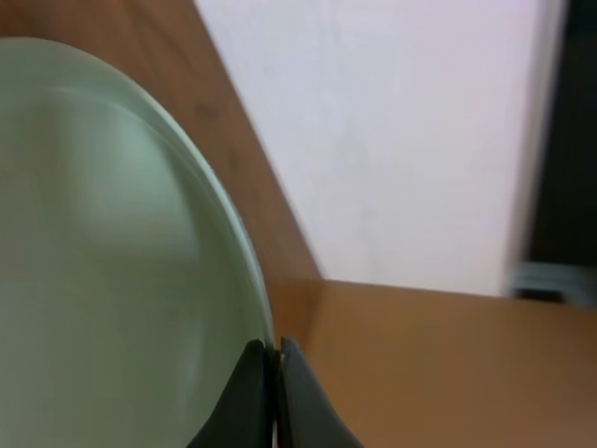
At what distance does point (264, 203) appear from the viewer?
64.3 cm

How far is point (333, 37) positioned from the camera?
0.471 meters

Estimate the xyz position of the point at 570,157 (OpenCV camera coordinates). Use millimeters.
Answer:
(341, -84, 539)

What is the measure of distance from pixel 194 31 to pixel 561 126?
0.451m

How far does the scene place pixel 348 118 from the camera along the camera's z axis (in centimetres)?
56.5

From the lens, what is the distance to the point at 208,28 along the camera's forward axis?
49.8 centimetres

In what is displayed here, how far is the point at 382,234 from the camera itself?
0.766m

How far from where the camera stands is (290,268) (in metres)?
0.738

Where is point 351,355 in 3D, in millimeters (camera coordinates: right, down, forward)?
(106, 269, 840)

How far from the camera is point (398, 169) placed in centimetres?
61.9

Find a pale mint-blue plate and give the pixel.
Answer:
(54, 249)

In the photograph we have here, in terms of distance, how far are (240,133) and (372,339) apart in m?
0.516

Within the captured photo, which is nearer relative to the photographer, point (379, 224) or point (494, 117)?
point (494, 117)

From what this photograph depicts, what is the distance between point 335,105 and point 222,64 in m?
0.161

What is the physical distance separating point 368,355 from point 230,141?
0.528m

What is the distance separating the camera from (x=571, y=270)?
2.334 ft

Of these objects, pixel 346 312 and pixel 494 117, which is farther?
pixel 346 312

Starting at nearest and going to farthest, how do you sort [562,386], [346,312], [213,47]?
[213,47] → [562,386] → [346,312]
